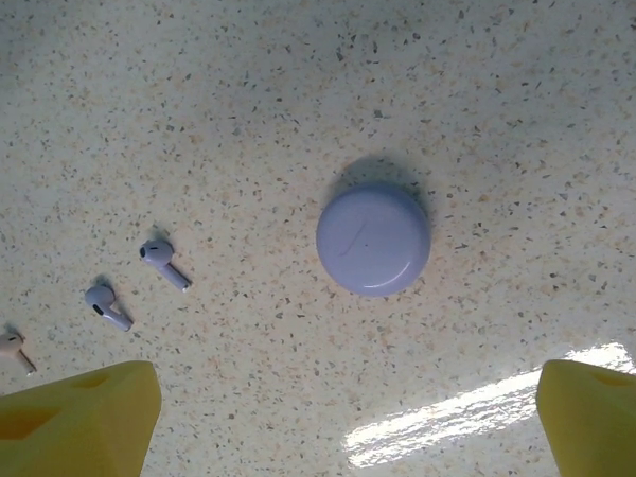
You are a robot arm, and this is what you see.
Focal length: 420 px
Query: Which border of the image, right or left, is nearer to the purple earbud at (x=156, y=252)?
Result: Left
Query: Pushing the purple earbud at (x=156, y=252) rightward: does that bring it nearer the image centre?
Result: Yes
